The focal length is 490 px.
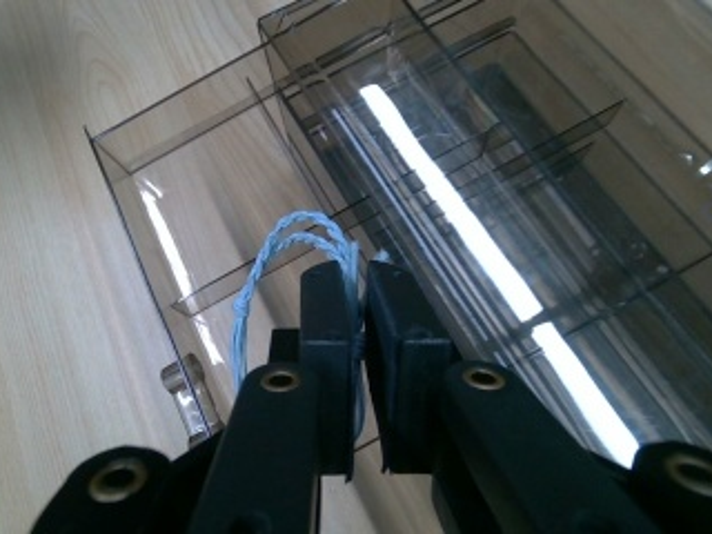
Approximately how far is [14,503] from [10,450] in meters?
0.026

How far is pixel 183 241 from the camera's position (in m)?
0.267

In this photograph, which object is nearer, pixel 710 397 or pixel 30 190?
pixel 710 397

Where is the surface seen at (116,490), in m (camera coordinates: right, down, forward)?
(-0.027, 0.025, 0.052)

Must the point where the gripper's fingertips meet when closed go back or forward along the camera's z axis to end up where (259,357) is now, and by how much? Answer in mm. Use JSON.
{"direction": "forward", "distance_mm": 129}

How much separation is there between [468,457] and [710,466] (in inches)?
1.04

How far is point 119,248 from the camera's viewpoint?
0.875 feet

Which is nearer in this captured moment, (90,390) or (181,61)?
(90,390)

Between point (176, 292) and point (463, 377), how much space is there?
0.219 metres

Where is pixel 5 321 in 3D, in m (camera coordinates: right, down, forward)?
(-0.198, 0.031, 0.255)

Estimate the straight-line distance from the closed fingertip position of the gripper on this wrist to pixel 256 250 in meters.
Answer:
0.160

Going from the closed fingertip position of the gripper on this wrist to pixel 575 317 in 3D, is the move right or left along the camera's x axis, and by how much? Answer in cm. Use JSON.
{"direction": "right", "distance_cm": 10.3}

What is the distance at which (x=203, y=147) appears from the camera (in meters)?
0.287

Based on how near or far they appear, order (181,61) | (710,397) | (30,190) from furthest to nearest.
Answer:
(181,61), (30,190), (710,397)

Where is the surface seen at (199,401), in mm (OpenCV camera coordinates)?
(-52, 45, 157)

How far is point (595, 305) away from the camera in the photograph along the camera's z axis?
0.237m

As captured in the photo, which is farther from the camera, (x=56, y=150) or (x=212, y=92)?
(x=56, y=150)

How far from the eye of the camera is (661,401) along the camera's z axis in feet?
0.730

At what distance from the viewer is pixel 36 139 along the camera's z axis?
11.60 inches

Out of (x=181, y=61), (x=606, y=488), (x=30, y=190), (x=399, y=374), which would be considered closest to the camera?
(x=606, y=488)

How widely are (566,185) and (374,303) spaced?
0.202 metres

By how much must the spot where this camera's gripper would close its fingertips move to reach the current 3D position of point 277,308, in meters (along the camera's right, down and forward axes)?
(-0.040, 0.015, 0.139)

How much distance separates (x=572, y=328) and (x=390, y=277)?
0.169 meters

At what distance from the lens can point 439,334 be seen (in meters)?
0.076

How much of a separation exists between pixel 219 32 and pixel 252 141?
9.2cm

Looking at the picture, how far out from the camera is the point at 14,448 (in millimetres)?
233

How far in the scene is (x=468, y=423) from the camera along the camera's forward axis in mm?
62
